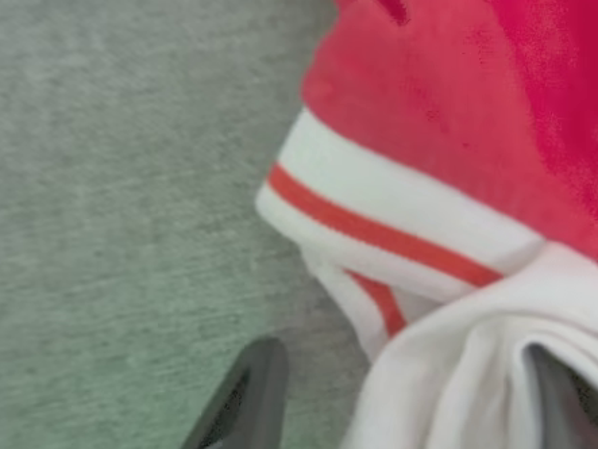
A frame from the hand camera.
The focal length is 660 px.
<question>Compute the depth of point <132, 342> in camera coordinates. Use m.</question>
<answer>around 0.12 metres</answer>
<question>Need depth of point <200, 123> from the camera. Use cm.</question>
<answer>around 12 centimetres</answer>
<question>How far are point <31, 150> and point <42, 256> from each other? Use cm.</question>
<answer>around 2 centimetres</answer>
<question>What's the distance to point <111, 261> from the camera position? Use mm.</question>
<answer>around 125 millimetres</answer>
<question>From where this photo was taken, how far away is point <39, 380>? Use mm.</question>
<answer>around 126 millimetres</answer>
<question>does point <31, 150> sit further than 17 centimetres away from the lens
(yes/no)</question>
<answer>no</answer>
